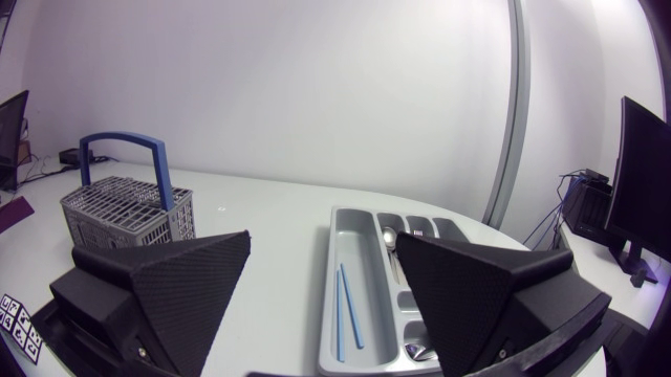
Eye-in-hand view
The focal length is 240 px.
the spot at pixel (501, 40) distance from viewpoint	65 centimeters.
depth reading for the spot at pixel (280, 337)	23 centimeters.
the tray seen at (361, 226) depth estimate	50 centimeters.
depth to the blue stick seen at (351, 307)	29 centimeters.
the spot at pixel (407, 349) depth value	21 centimeters.
the spot at pixel (421, 219) camera distance	49 centimeters.
